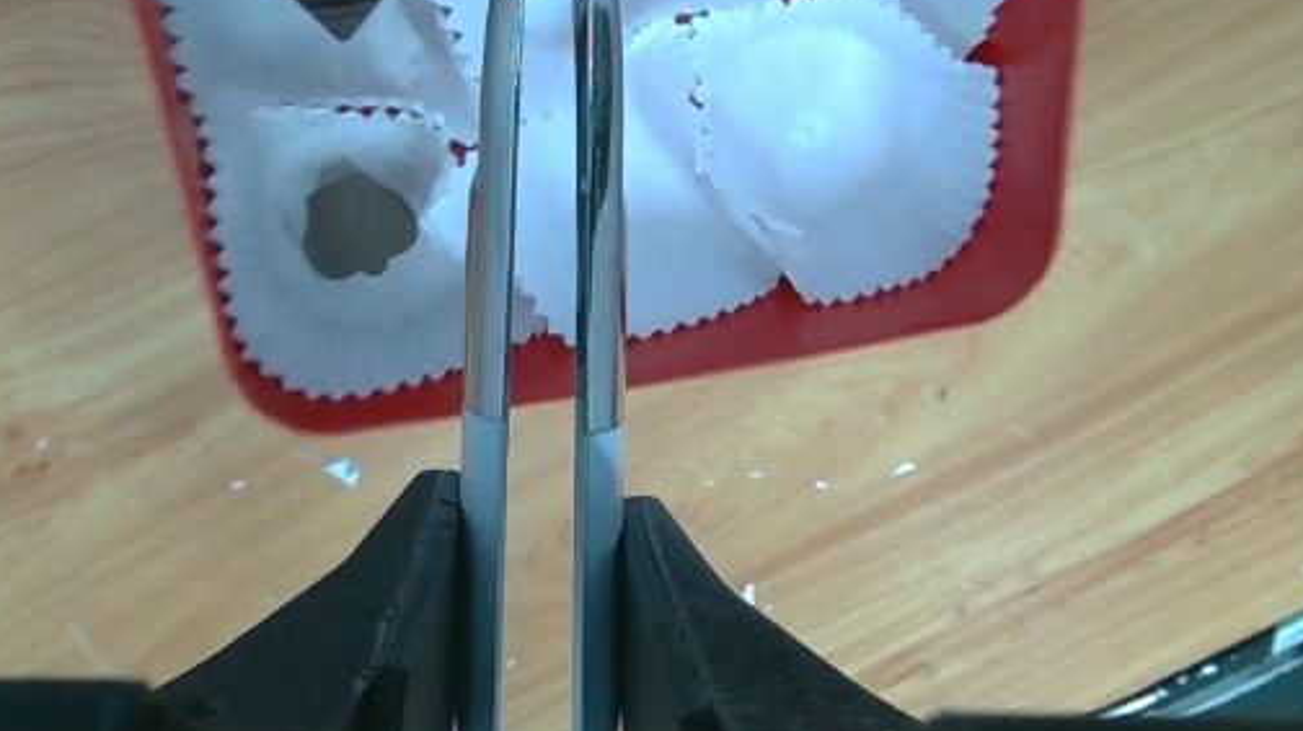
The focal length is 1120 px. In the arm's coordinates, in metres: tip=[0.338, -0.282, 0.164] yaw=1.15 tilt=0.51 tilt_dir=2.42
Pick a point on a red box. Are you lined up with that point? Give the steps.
Red box: at (782, 329)
Spot straight below the gripper: (466, 254)
Offset right in the image ≈ 0.073 m
Offset up in the image ≈ -0.016 m
Image right, in the arm's axes = (cos(yaw), sin(yaw)) = (cos(1.15), sin(1.15)) = (0.408, 0.913)
Image up, in the arm's axes = (-sin(yaw), cos(yaw)) = (-0.913, 0.408)
Move = offset right · image right + offset up · image up = 0.073 · (0.408, 0.913) + (-0.016) · (-0.913, 0.408) = (0.044, 0.060) m
Goal = tip + move = (0.338, -0.282) + (0.044, 0.060) = (0.382, -0.222) m
Length of the move = √(0.044² + 0.060²) = 0.074 m
Lined up (within 0.02 m)? 0.074 ≥ 0.02, so no
